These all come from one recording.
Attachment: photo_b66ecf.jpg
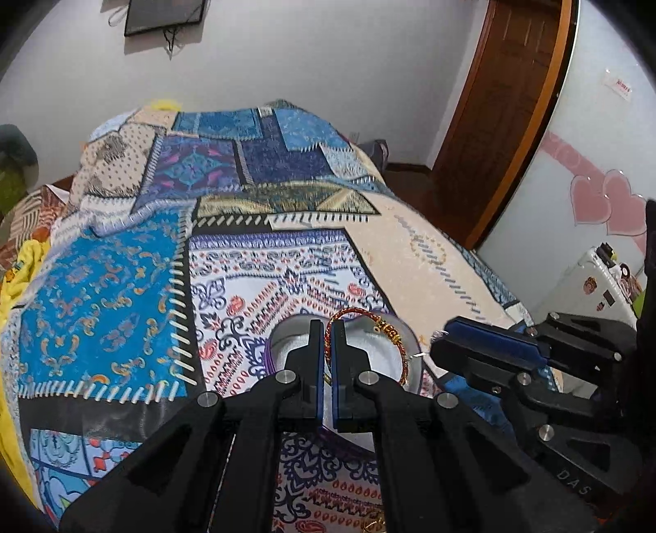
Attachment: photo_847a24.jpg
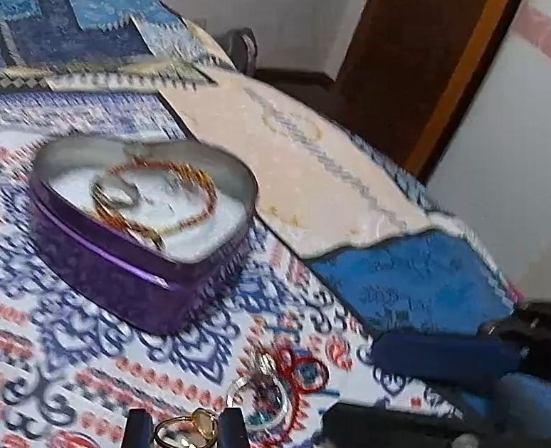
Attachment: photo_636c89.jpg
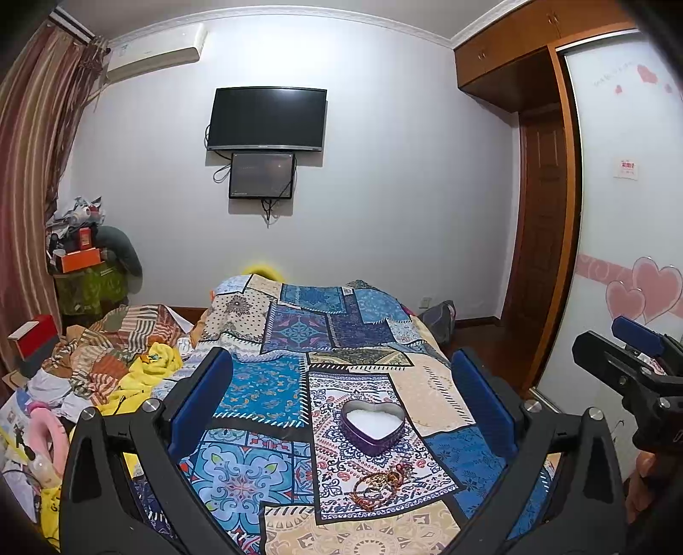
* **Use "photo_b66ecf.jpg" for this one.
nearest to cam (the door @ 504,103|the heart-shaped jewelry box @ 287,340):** The heart-shaped jewelry box.
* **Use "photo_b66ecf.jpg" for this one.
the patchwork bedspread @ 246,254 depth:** 0.22 m.
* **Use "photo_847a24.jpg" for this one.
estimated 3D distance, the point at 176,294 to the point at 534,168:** 1.10 m.
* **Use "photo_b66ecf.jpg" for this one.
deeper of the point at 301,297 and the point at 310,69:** The point at 310,69.
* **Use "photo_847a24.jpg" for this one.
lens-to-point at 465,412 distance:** 0.15 m.
